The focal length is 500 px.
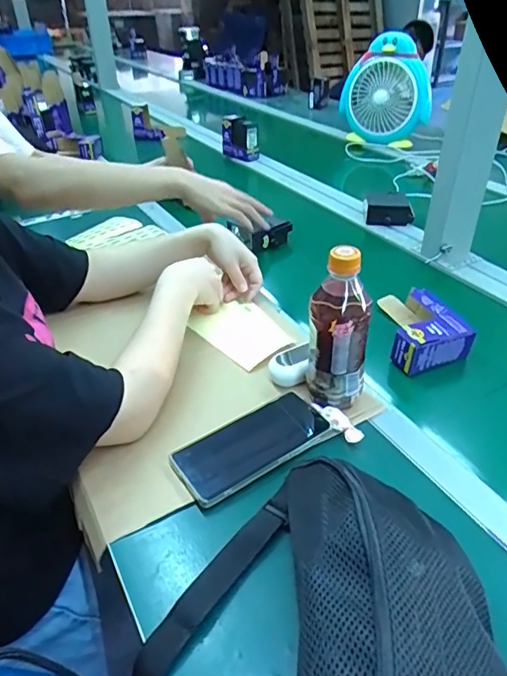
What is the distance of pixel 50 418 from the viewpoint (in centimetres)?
44.8

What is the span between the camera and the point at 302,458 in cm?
51.9

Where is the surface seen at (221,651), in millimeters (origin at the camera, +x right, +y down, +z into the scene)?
(-24, 237, 380)

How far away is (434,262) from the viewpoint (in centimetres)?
84.8

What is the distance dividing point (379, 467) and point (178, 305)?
0.30 m

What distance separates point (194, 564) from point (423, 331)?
1.256ft

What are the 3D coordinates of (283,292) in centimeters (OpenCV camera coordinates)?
(6.2, -9.4, 104.0)

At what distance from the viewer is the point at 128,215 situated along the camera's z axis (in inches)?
37.89

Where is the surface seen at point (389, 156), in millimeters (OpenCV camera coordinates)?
(383, -511, 1419)

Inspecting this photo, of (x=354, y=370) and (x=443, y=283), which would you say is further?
(x=443, y=283)

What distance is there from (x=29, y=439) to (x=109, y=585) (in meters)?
0.29

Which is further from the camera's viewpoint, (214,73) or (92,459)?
(214,73)

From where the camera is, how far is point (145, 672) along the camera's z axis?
37.3cm

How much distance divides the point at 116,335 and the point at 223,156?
0.81 metres

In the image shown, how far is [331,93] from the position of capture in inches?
73.37

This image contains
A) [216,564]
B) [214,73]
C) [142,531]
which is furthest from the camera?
[214,73]

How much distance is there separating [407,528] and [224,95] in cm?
224.6

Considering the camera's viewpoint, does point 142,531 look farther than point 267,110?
No

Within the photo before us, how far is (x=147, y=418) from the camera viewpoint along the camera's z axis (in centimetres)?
54.3

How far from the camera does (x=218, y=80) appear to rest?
86.45 inches

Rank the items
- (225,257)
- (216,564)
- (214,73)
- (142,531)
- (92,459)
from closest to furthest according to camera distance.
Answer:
1. (216,564)
2. (142,531)
3. (92,459)
4. (225,257)
5. (214,73)

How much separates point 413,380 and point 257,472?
0.27 metres

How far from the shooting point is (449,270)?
849 mm
